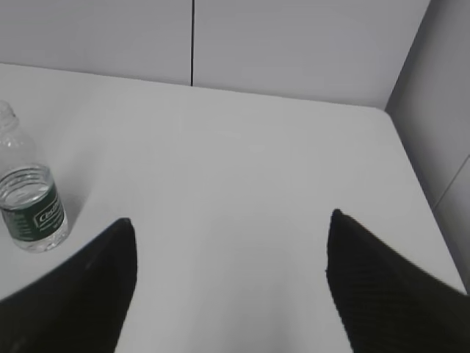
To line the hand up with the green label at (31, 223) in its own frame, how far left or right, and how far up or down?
left by 20.2 centimetres; down by 13.7 centimetres
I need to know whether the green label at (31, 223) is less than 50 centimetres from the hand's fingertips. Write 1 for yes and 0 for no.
1
